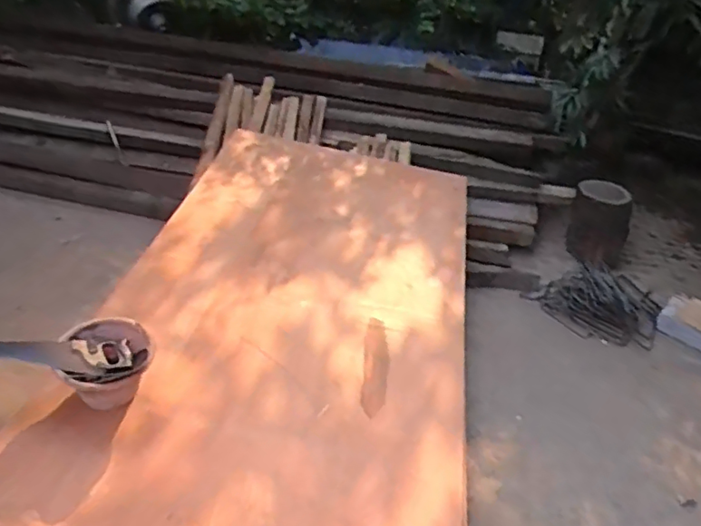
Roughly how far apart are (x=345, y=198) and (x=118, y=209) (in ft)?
3.832

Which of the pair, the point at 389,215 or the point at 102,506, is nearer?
the point at 102,506

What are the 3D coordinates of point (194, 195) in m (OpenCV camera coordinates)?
(-0.651, -0.282, 2.285)

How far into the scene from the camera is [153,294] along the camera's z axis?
179.9 cm

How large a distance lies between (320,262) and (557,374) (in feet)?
3.308

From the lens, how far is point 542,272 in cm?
262.5

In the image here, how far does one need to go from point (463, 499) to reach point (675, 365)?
1271 millimetres

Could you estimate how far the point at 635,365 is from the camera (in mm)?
2204

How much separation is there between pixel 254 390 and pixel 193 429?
0.632 feet

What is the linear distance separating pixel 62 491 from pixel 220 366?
0.507m

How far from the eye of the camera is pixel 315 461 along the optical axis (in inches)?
57.25

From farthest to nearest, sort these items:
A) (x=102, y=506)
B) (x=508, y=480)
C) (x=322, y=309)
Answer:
(x=322, y=309)
(x=508, y=480)
(x=102, y=506)

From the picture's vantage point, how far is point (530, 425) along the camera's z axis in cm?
190.8

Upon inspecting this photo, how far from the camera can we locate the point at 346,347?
178.9 cm

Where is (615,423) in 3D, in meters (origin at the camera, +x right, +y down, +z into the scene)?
(0.953, 0.579, 1.970)

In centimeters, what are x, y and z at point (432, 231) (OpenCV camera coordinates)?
(34.7, -13.3, 232.9)

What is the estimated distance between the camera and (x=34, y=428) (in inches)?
53.64

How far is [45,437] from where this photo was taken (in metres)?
1.363

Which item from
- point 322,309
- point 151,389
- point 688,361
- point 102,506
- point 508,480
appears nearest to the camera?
point 102,506

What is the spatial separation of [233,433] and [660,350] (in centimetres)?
179.4

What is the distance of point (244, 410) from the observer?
146.7 cm

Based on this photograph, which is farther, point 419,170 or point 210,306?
point 419,170

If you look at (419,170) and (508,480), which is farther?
(419,170)
